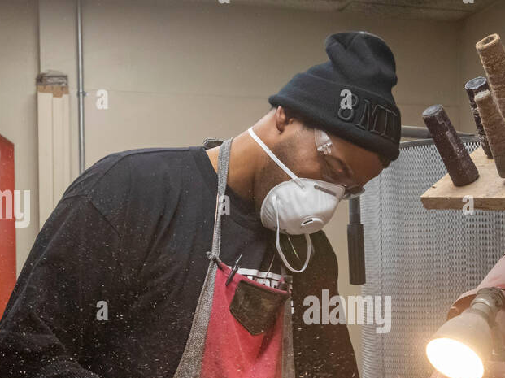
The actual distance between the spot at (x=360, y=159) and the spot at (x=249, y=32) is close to 1 ft.
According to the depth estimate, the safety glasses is 7 ft from the camera.
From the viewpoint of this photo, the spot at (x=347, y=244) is 7 ft away.
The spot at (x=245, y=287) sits 7 ft from the camera.
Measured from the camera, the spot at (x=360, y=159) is 7 ft away.
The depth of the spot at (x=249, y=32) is 7 ft.
